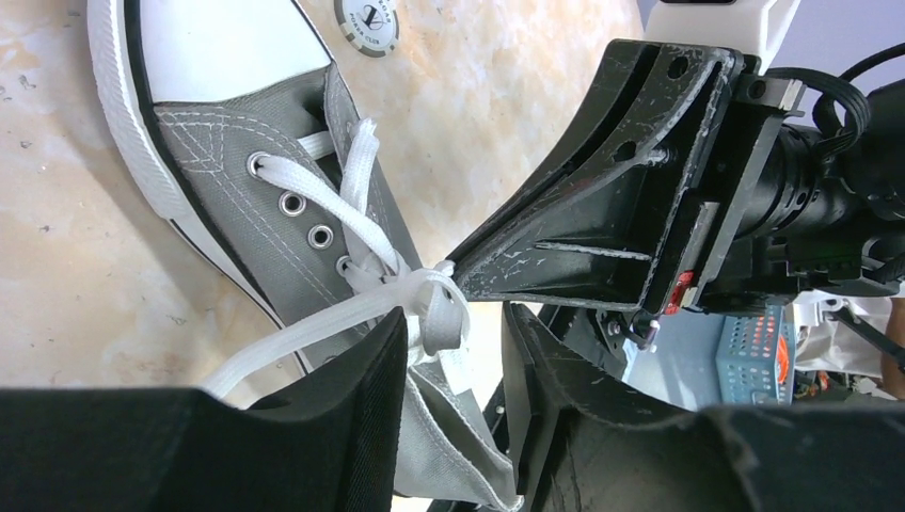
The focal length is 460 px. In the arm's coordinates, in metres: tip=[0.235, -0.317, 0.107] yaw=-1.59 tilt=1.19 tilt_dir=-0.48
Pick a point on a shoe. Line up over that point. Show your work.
Shoe: at (247, 143)
Going straight down, the gripper lands at: (443, 315)
Error right in the image ≈ -0.052 m
Error up in the image ≈ 0.054 m
Image right, in the arm's axes = (cos(yaw), sin(yaw)) = (cos(-1.59), sin(-1.59)) = (-0.019, -1.000)
Image up, in the arm's axes = (-sin(yaw), cos(yaw)) = (1.000, -0.019)
Move = error right * image right + error up * image up = -0.052 * (-0.019, -1.000) + 0.054 * (1.000, -0.019) = (0.055, 0.051) m
Goal = tip + move = (0.235, -0.317) + (0.055, 0.051) = (0.290, -0.266) m
Length of the move = sqrt(0.055^2 + 0.051^2) = 0.075 m
Lined up to begin with (within 0.02 m)? 0.075 >= 0.02, so no
